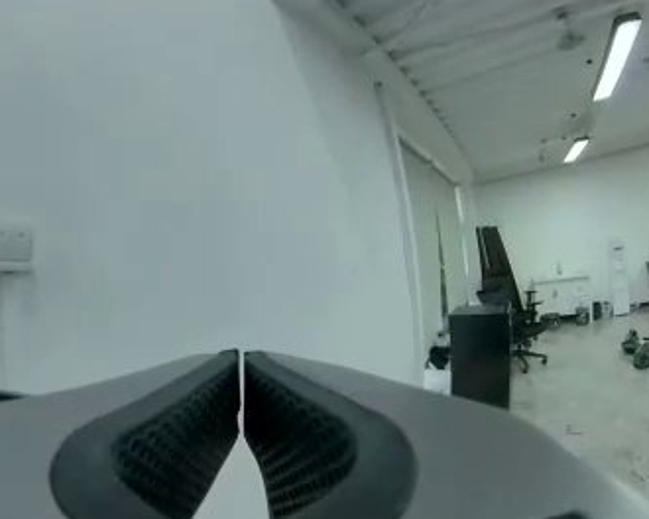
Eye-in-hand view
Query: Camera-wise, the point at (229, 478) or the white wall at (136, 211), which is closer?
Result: The white wall at (136, 211).
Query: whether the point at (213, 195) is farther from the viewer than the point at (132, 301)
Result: Yes.
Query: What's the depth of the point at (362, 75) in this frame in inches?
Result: 68 inches.
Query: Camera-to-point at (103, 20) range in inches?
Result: 17 inches.
